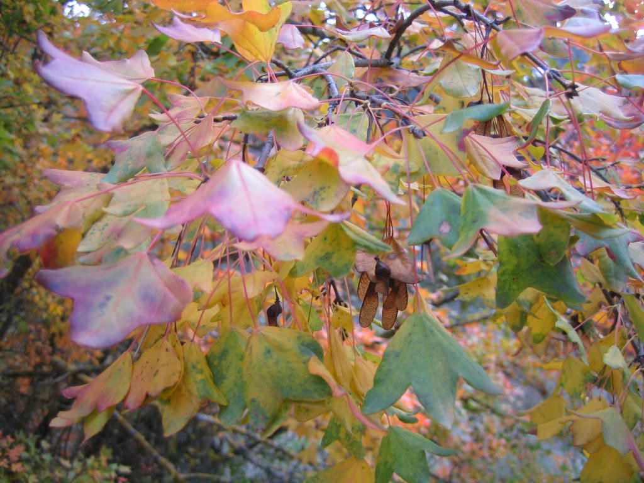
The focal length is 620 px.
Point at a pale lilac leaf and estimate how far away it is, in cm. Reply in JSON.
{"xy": [239, 204], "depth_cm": 18.4}
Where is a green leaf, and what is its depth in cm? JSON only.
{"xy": [424, 370], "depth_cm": 24.0}
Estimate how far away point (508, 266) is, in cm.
24.1
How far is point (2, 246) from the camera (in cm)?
22.5
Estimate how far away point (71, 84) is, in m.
0.217
